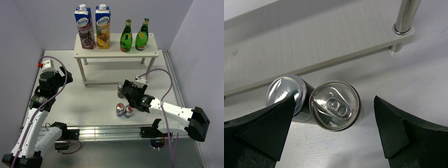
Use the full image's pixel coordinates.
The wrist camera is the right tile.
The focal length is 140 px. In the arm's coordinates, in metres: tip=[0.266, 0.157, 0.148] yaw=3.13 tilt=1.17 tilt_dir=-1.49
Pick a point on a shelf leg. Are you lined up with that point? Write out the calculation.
Shelf leg: at (404, 17)
Going straight down, the gripper lands at: (334, 100)
Gap right in the picture ≈ 0.097 m
Gap up in the picture ≈ 0.131 m
Picture right, in the arm's axes = (cos(yaw), sin(yaw)) = (cos(3.13), sin(3.13)) = (-1.000, 0.012)
Picture up, in the arm's axes = (-sin(yaw), cos(yaw)) = (-0.012, -1.000)
Move = gap right × picture right + gap up × picture up = 0.097 × (-1.000, 0.012) + 0.131 × (-0.012, -1.000) = (-0.099, -0.130) m
New position = tip + move = (0.266, 0.157) + (-0.099, -0.130) = (0.167, 0.027) m
Length of the move = √((-0.099)² + (-0.130)²) = 0.163 m
Lined up (within 0.02 m)? 0.163 ≥ 0.02, so no
